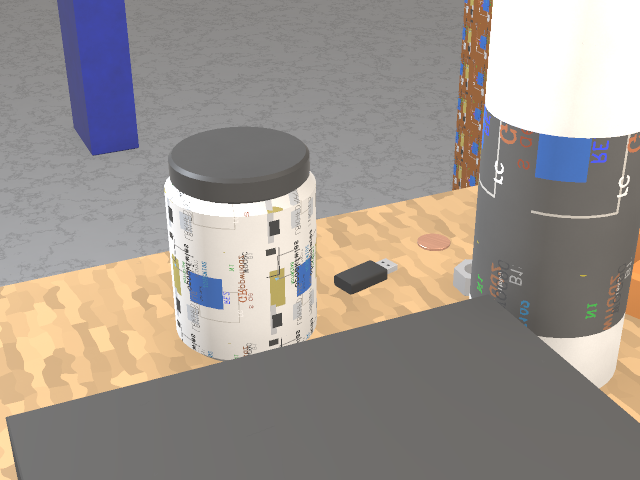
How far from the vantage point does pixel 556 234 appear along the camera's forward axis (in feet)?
1.599

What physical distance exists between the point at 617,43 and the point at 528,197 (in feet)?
0.288

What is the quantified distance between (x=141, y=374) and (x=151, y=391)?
0.109 metres

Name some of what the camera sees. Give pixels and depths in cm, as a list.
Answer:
- jar (242, 241): 52.0 cm
- coin (433, 242): 69.3 cm

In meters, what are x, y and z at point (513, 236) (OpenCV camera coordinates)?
(0.101, -0.002, 0.500)

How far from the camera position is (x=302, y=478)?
0.397 m

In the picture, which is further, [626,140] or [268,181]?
[268,181]

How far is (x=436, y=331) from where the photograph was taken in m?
0.494

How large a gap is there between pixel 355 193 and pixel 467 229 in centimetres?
195.3

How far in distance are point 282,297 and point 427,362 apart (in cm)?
10.9

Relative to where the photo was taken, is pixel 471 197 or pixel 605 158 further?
pixel 471 197

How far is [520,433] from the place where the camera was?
0.422 meters

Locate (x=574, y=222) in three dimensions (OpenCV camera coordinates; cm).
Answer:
(12.8, -0.9, 48.3)

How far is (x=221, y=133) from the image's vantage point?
0.566 meters

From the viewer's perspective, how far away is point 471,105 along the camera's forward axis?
2.099 m

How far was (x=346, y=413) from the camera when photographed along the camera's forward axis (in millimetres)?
435

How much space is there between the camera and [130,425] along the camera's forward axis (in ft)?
1.403
